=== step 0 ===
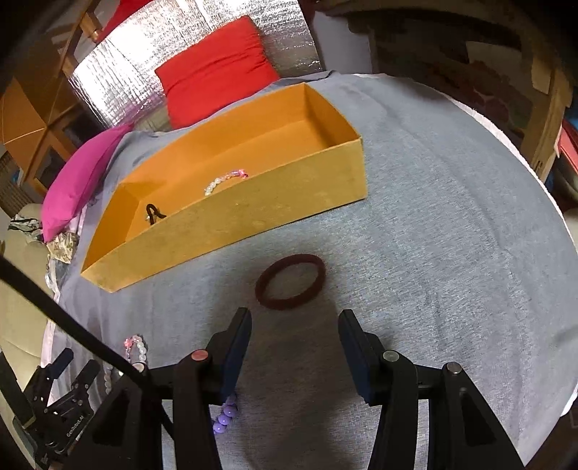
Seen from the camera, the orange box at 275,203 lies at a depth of 17 cm.
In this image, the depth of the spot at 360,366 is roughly 8 cm.
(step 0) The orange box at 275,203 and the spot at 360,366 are 13 cm apart.
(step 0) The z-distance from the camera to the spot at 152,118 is 72 cm.
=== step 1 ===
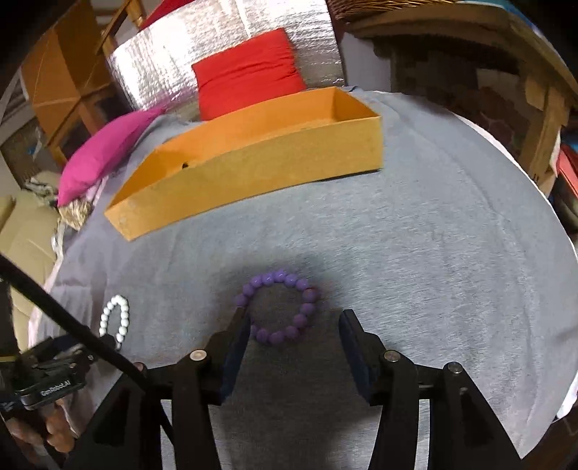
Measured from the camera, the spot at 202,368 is 7 cm away.
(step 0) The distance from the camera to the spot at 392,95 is 27 cm.
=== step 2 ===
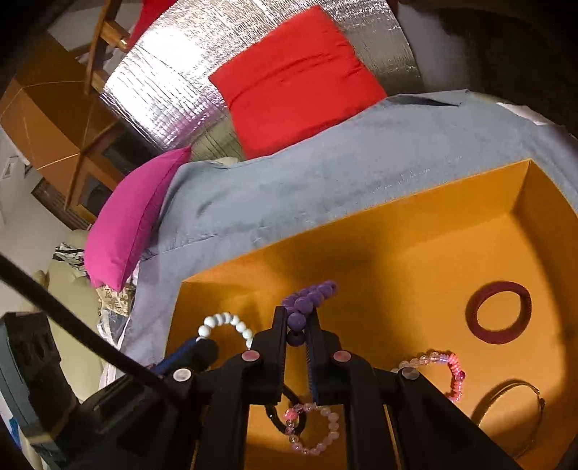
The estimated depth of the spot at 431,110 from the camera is 26 cm.
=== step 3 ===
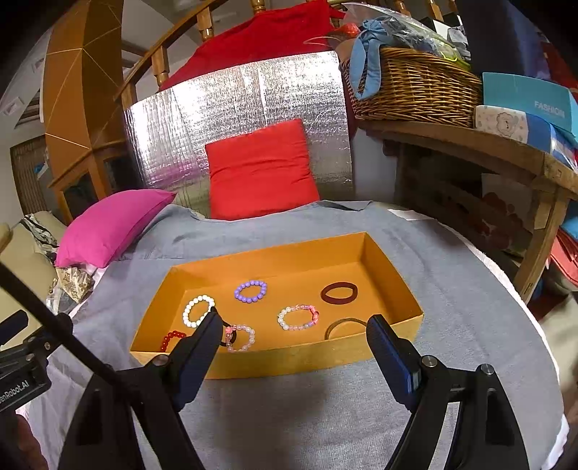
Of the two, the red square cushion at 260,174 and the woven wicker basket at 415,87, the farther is the red square cushion.
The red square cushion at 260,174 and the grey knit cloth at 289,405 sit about 73 cm from each other.
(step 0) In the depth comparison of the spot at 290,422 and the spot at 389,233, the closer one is the spot at 290,422.
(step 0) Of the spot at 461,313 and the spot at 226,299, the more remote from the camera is the spot at 226,299.
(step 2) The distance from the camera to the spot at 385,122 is 30 cm.
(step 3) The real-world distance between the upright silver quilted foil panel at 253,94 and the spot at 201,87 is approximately 23 cm.
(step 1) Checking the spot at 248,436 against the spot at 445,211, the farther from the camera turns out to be the spot at 445,211.
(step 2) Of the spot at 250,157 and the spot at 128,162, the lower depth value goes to the spot at 250,157.
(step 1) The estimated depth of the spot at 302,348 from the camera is 13 cm.
